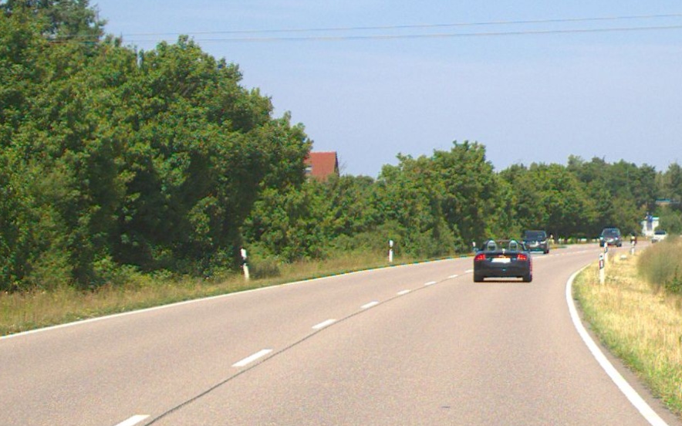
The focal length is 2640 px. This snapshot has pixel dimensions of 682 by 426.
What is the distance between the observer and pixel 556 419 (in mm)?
21084

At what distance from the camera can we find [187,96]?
7619cm

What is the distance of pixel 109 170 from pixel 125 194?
5.87 ft

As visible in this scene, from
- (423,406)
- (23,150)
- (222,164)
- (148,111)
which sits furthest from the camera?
(222,164)

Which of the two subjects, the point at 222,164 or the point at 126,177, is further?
the point at 222,164

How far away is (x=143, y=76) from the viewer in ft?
250

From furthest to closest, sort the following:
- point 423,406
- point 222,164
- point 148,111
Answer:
point 222,164, point 148,111, point 423,406

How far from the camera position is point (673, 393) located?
2425 cm

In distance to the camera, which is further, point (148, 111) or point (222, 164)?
point (222, 164)

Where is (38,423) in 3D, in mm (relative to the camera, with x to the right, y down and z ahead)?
(-2338, 1616, 20603)

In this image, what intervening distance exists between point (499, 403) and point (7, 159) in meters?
35.1

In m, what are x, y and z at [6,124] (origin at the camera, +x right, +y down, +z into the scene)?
(-7.12, -1.86, 56.86)

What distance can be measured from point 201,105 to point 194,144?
1388 mm

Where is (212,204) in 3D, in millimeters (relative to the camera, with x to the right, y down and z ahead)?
(-3725, -255, 77058)

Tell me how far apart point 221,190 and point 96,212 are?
12786 millimetres

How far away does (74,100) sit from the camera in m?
66.2

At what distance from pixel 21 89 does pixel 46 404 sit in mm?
36656

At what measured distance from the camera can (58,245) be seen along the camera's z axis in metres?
60.6

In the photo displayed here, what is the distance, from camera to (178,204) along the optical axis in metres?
75.7

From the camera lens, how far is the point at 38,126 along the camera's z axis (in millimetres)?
65549

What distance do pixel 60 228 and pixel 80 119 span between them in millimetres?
6429

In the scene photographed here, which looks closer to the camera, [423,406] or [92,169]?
[423,406]

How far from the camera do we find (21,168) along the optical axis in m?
56.9
